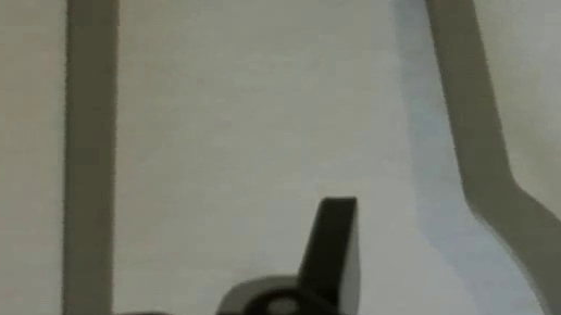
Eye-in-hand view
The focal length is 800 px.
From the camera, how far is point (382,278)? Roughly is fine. roughly 228 mm
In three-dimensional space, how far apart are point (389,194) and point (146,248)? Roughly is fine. roughly 69 mm
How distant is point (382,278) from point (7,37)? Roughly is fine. roughly 117 mm
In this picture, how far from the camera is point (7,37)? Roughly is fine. roughly 214 mm
